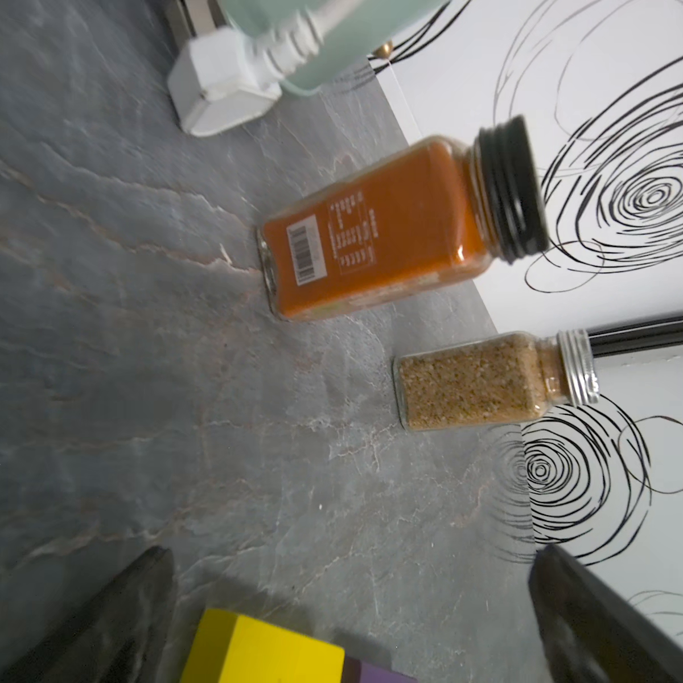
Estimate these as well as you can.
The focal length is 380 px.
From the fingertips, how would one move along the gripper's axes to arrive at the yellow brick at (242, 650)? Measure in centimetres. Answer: 3.0 cm left, then 3.0 cm down, then 0.4 cm back
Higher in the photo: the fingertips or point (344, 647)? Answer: the fingertips
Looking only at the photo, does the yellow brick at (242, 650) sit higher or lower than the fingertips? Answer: lower
